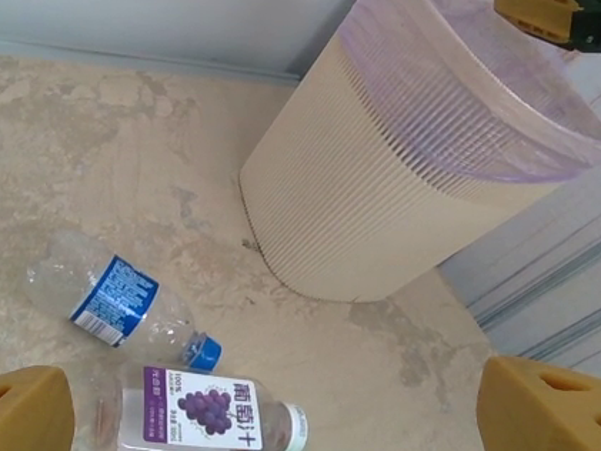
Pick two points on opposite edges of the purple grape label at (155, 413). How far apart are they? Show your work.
Real size ≈ 5.0 cm
Opposite edges: (155, 367), (155, 441)
Apparent size = 441 - 367 = 74 px
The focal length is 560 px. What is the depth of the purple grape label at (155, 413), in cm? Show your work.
Distance = focal length · real size / apparent size = 560 · 5.0 / 74 = 37.8 cm
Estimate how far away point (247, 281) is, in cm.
56.3
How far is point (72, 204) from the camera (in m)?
0.500
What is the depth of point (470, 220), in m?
0.523
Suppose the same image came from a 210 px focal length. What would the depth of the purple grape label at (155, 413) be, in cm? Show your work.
Distance = focal length · real size / apparent size = 210 · 5.0 / 74 = 14.2 cm
